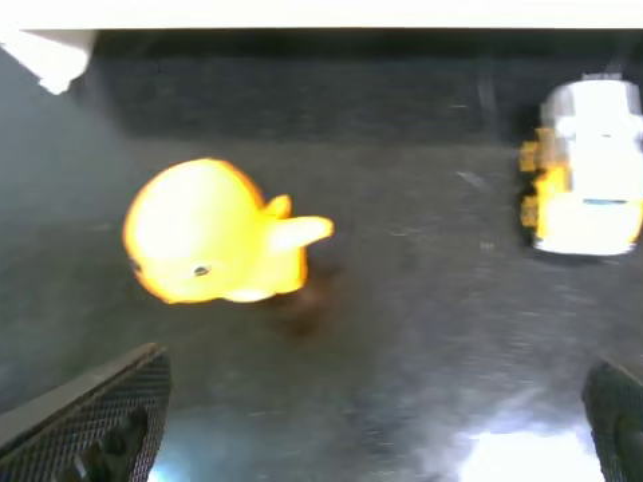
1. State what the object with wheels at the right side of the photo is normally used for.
It looks like a toy vehicle, which is normally used for play.
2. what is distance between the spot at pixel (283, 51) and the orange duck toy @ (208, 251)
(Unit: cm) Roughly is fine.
26
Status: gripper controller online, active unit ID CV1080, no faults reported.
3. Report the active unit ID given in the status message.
CV1080
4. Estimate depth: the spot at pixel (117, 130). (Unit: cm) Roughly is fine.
40
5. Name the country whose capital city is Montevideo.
Uruguay
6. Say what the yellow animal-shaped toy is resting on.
The yellow toy is on a dark, shiny surface.
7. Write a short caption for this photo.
Two small toys on a dark surface
